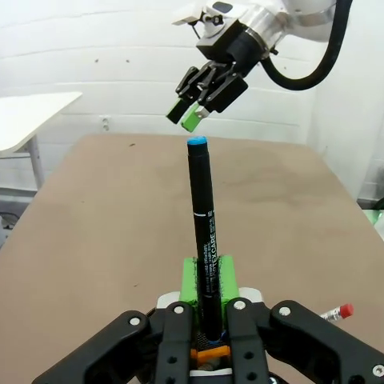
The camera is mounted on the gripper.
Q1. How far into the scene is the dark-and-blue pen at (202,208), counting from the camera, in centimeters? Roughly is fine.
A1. Approx. 12 cm.

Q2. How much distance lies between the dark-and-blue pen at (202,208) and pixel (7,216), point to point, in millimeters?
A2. Approx. 2111 mm.

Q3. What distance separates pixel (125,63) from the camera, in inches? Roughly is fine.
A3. Approx. 58 in.

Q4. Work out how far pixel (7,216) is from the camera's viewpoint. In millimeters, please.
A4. Approx. 1766 mm.

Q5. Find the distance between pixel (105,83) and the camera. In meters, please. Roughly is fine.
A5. Approx. 1.52 m.

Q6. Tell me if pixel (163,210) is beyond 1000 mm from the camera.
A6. No.

